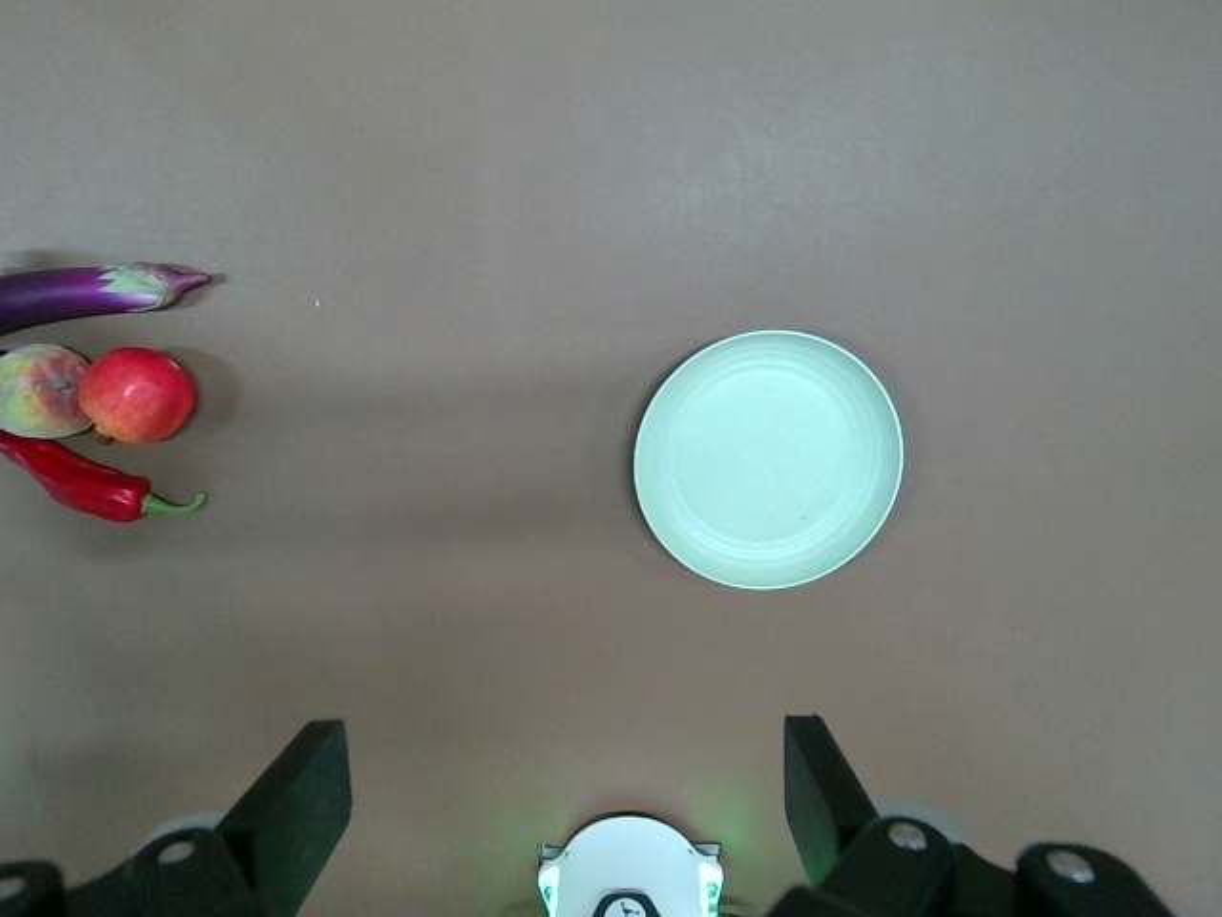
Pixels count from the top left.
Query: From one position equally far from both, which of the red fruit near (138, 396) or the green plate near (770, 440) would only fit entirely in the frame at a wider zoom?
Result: the green plate
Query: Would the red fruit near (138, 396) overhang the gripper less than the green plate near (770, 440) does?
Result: yes
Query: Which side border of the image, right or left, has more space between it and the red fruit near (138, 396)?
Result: right
